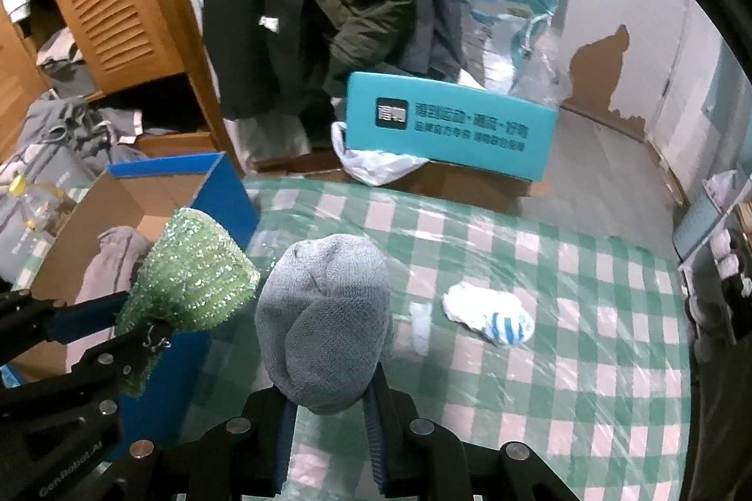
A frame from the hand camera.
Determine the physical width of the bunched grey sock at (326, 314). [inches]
1.8 in

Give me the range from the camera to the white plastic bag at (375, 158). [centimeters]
49.5 cm

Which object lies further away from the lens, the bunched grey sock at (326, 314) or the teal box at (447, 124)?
the teal box

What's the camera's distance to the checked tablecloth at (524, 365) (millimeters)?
275 mm

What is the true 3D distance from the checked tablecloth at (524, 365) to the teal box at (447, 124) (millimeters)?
368 mm

